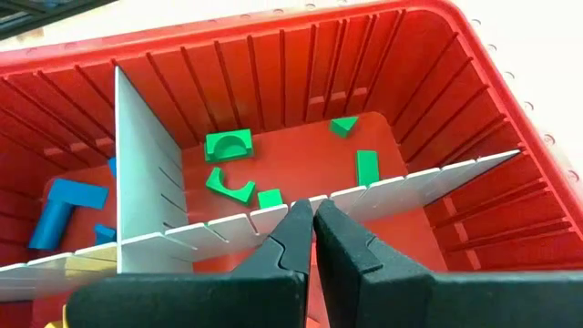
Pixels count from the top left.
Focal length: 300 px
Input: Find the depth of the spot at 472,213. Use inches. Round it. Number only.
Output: 10
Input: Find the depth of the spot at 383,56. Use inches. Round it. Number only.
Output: 11
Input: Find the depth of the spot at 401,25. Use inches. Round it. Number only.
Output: 10
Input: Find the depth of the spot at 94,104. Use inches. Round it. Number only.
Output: 10
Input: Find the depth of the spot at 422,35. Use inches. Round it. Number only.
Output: 10
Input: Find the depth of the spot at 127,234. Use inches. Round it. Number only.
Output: 7
